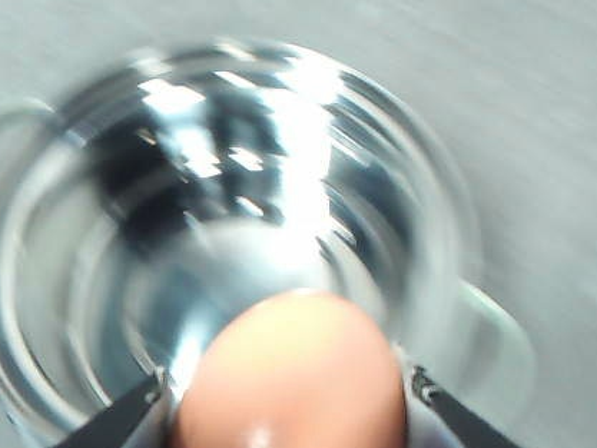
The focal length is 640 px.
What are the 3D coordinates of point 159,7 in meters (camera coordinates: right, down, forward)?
(-0.114, -0.177, 0.539)

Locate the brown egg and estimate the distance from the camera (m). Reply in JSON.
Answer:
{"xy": [289, 420], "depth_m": 0.105}

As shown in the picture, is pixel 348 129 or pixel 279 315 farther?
pixel 348 129

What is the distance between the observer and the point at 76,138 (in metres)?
0.328

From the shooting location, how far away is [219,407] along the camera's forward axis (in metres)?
0.109

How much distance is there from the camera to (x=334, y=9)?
539 millimetres

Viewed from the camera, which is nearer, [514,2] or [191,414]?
[191,414]

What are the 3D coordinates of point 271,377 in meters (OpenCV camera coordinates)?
(-0.005, 0.027, 0.110)

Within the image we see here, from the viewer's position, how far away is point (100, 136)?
337 millimetres

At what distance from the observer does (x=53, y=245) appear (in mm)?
325

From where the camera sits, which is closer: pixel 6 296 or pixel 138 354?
pixel 6 296

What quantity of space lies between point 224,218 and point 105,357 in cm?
11.4

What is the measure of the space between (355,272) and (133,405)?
0.299 metres

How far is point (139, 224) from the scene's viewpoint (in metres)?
0.380

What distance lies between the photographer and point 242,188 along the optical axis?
15.72 inches

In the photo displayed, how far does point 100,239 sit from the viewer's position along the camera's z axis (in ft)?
1.177

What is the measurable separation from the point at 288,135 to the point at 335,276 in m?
0.099

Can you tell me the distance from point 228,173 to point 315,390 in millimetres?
291
